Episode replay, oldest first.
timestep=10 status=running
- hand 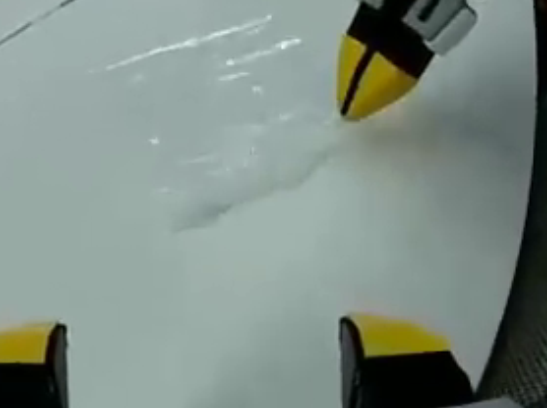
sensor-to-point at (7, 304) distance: 198 mm.
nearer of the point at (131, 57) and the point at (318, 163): The point at (318, 163).
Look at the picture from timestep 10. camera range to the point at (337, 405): 167 mm.
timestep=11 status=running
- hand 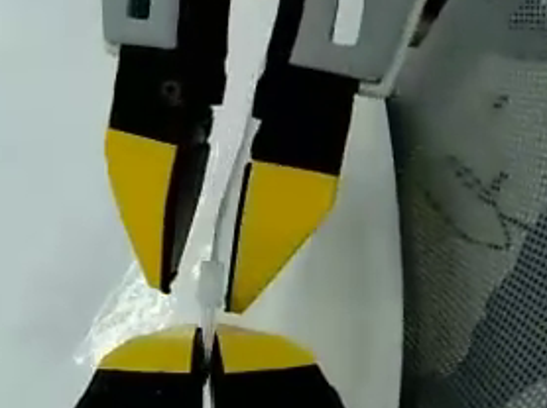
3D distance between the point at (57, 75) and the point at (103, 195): 178 mm.
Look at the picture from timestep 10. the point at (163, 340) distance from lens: 189 mm.
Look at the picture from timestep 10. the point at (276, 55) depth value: 346 mm.
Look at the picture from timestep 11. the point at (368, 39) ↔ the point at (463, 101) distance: 180 mm.
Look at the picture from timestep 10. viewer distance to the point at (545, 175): 250 mm.
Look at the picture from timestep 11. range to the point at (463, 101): 237 mm.
